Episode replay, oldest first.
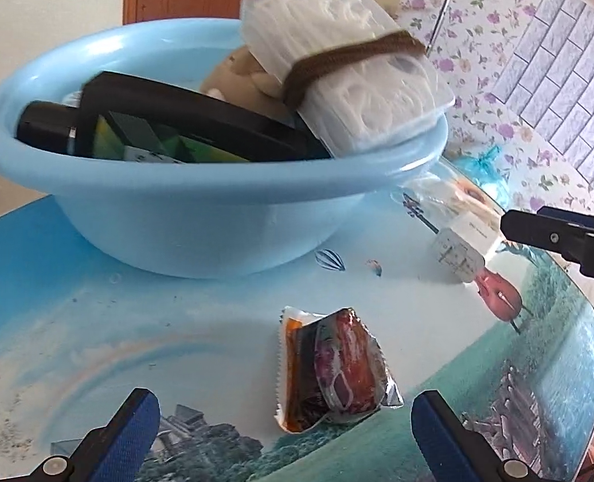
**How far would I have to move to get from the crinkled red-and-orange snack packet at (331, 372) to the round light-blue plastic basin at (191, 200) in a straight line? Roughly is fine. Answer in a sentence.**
The distance is about 8 cm.

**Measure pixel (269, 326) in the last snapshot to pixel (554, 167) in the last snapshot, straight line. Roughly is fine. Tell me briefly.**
136 cm or so.

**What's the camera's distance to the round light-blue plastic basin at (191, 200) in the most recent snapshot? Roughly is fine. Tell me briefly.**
Around 9 cm.

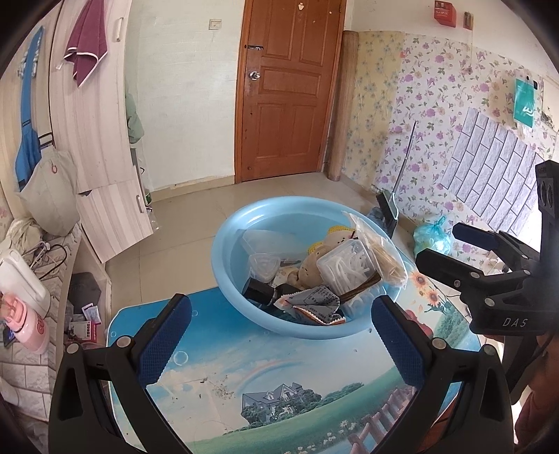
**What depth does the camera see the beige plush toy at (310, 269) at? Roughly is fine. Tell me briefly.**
Roughly 24 cm from the viewpoint.

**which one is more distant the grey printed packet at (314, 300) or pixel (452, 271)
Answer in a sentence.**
The grey printed packet at (314, 300) lies farther out.

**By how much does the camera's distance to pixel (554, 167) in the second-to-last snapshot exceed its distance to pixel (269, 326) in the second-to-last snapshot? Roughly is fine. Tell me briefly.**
Roughly 88 cm.

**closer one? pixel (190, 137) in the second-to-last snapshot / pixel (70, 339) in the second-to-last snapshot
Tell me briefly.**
Pixel (190, 137) in the second-to-last snapshot.

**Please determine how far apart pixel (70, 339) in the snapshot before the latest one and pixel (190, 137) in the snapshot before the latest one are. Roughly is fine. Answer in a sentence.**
That's roughly 11 cm.

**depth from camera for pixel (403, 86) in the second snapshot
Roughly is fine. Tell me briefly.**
107 cm or so.

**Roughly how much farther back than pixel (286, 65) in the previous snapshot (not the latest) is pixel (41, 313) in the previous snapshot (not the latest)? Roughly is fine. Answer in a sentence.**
Pixel (41, 313) in the previous snapshot (not the latest) is 3 cm farther back.

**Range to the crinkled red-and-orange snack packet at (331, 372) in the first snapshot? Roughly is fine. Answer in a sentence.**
The camera is 13 cm from the crinkled red-and-orange snack packet at (331, 372) in the first snapshot.

